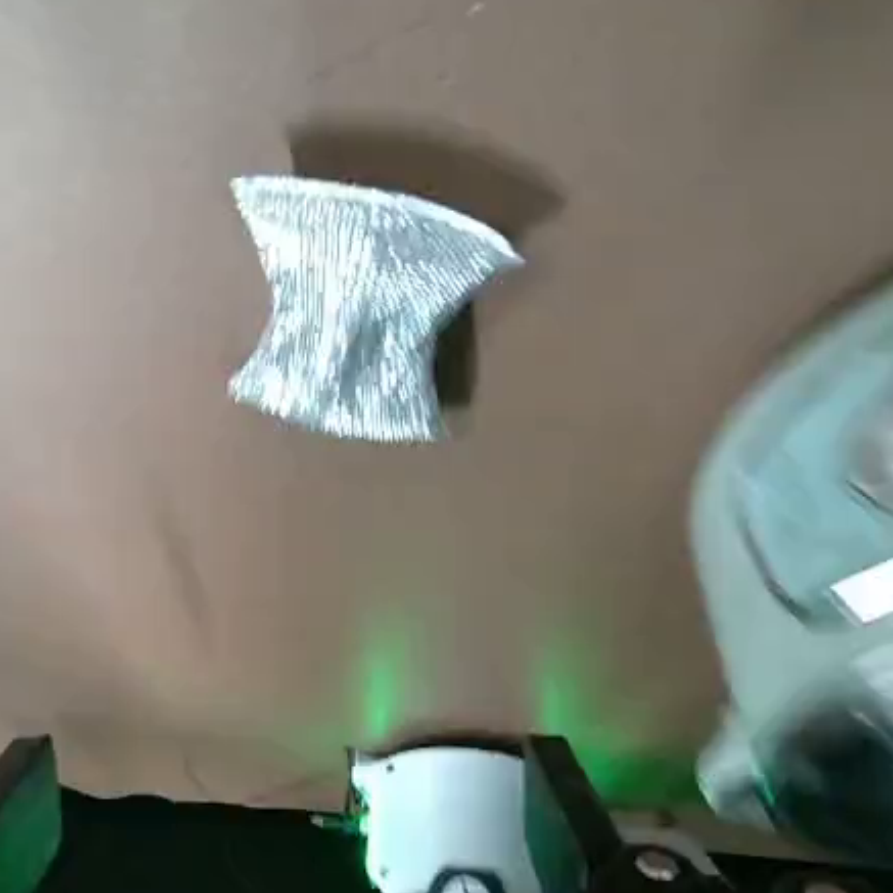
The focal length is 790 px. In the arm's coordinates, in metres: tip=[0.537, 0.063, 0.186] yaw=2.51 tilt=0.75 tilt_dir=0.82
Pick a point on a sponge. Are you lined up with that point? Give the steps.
Sponge: pixel (360, 313)
Spot straight below the gripper: (369, 267)
Gap right in the image ≈ -0.002 m
Gap up in the image ≈ -0.020 m
Image right, in the arm's axes = (cos(yaw), sin(yaw)) = (cos(2.51), sin(2.51)) = (-0.807, 0.590)
Image up, in the arm's axes = (-sin(yaw), cos(yaw)) = (-0.590, -0.807)
Move = gap right · image right + gap up · image up = -0.002 · (-0.807, 0.590) + (-0.020) · (-0.590, -0.807) = (0.013, 0.015) m
New position = tip + move = (0.537, 0.063) + (0.013, 0.015) = (0.550, 0.078) m
Length of the move = √(0.013² + 0.015²) = 0.01985 m
Lined up (within 0.02 m)? 0.01985 < 0.02, so yes
